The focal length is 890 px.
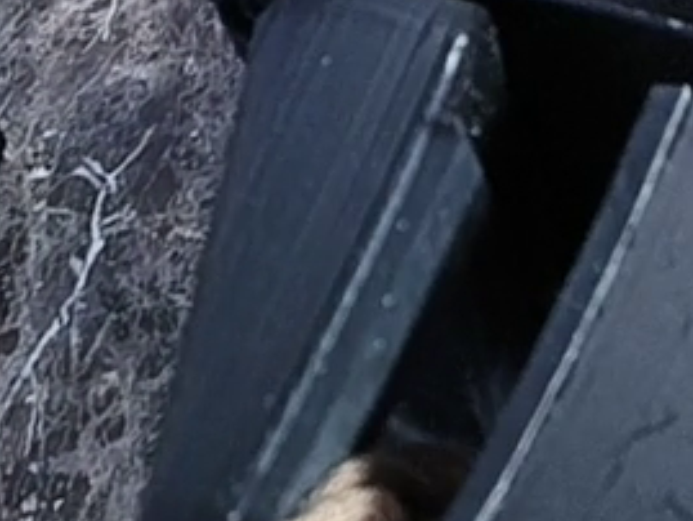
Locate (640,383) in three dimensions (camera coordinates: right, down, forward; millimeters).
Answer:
(18, 7, 52)

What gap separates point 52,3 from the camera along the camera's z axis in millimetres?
599

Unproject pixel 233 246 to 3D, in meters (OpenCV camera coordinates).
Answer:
(-0.008, -0.001, 0.065)

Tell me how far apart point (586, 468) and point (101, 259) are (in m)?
0.469

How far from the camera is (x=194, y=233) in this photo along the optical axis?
1.638 feet

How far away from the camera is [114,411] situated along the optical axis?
0.449m

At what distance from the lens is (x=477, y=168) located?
0.216 ft

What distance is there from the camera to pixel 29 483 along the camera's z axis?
0.430m

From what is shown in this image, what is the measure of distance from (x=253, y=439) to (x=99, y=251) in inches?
18.07

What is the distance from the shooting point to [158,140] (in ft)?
1.750

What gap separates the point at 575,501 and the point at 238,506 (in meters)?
0.022

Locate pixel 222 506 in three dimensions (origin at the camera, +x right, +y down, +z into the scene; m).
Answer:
(-0.008, 0.017, 0.058)

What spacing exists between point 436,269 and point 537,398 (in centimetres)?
1.4

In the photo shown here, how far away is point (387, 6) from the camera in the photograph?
0.210 ft

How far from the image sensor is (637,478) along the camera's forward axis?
0.165ft

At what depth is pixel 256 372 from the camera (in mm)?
60
